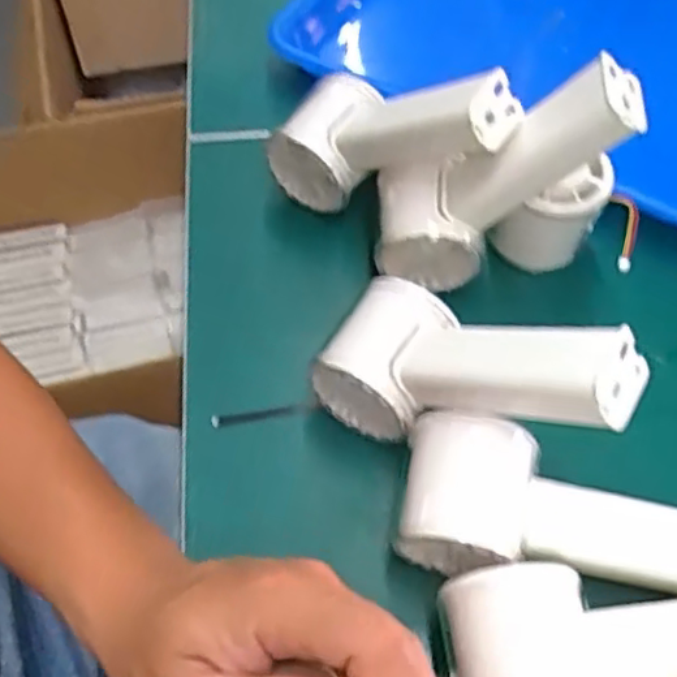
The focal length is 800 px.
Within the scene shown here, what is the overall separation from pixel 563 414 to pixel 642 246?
185 mm

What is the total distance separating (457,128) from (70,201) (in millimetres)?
778

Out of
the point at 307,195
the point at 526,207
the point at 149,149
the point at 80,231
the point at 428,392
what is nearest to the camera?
the point at 428,392

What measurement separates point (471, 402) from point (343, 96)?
0.198 m

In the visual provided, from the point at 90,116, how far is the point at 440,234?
65.1 cm

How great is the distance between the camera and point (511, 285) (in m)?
0.449

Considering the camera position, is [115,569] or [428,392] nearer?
[115,569]

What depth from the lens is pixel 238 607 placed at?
0.873 ft

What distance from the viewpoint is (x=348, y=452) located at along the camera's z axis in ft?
1.317

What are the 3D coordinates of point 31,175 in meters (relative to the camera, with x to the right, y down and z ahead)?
(-0.390, -0.208, 1.015)

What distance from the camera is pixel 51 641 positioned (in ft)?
1.522

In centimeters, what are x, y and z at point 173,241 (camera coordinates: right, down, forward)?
(-21.7, -12.8, 105.3)

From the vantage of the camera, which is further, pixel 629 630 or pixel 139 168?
pixel 139 168

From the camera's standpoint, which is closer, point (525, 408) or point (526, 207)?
point (525, 408)

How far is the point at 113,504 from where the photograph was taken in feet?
1.135

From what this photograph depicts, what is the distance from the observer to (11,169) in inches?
39.98

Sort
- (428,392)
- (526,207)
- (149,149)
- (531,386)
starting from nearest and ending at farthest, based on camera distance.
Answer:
(531,386) < (428,392) < (526,207) < (149,149)

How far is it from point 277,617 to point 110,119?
795 millimetres

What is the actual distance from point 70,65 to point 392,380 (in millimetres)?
992

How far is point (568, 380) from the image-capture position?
29.4cm

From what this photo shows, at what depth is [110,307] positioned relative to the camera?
1.004 meters

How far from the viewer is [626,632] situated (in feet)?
1.048

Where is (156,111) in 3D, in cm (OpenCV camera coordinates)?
(-20.7, -25.8, 90.7)
